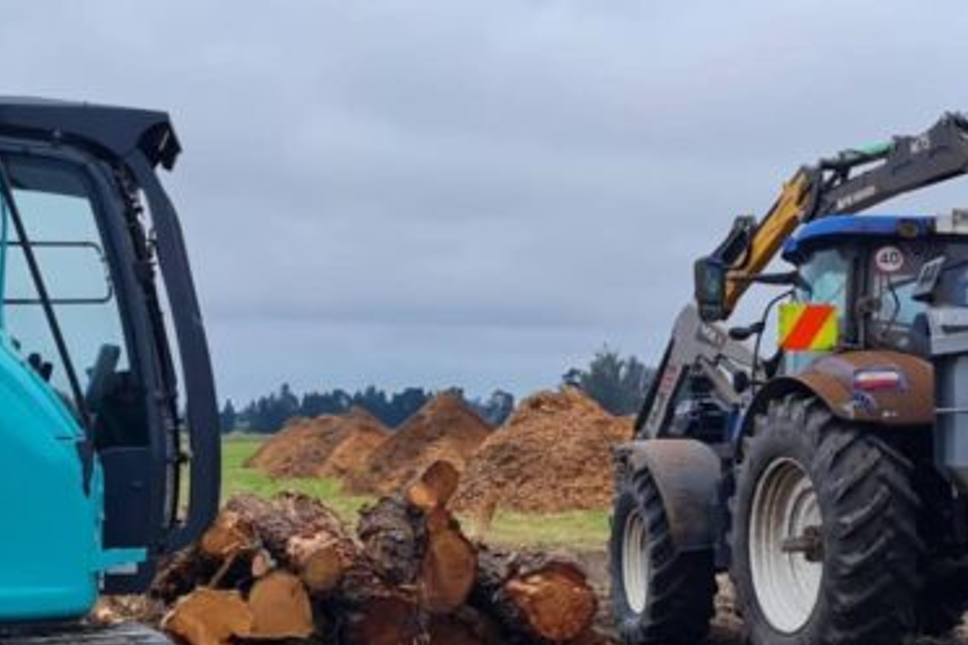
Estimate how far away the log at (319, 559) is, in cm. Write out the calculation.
Endpoints: (283, 557), (354, 557)
Real size ≈ 32.3 cm
Apparent size = 354 - 283 = 71 px
Focal length ≈ 1960 px
Depth = focal length * real size / apparent size = 1960 * 32.3 / 71 = 891.7 cm
